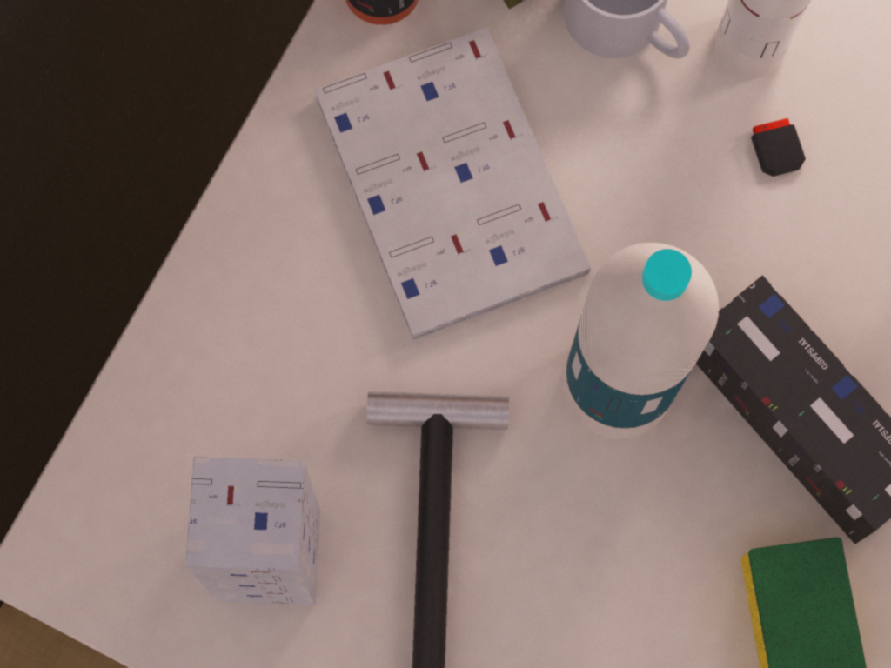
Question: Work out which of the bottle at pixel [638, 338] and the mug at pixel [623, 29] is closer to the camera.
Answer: the bottle

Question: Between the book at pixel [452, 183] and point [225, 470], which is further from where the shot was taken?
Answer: the book at pixel [452, 183]

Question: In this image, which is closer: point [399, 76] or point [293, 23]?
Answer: point [399, 76]

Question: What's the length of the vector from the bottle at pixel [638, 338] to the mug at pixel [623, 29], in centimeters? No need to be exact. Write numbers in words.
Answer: thirty-seven centimetres

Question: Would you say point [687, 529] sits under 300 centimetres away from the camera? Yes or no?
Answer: yes

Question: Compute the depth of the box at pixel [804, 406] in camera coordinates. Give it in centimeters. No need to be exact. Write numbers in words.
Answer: one hundred thirty-nine centimetres

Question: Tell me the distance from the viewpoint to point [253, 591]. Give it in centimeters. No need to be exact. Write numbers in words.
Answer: one hundred thirty-four centimetres

